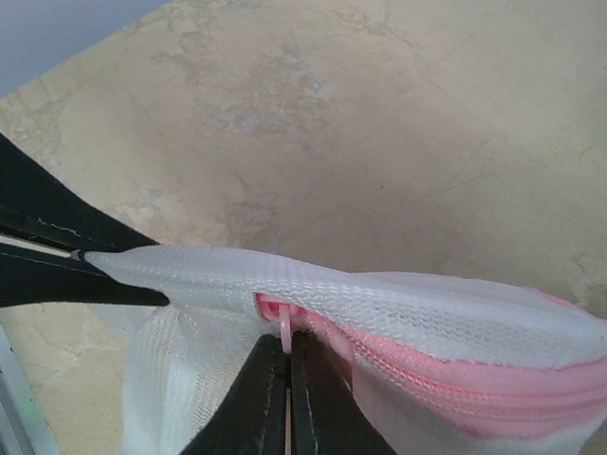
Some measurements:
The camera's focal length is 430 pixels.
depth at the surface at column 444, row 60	39.8cm
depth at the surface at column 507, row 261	30.7cm
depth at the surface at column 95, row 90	40.9cm
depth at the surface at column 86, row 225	9.7cm
